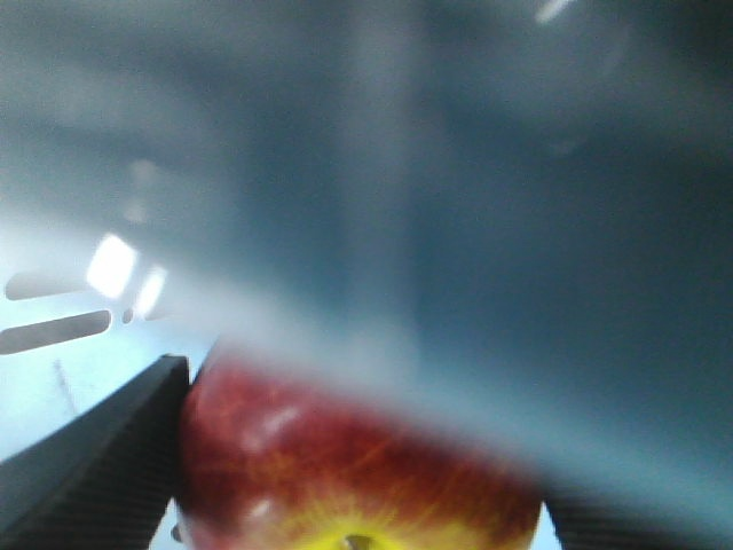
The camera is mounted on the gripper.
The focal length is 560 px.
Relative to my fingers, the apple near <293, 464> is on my left.
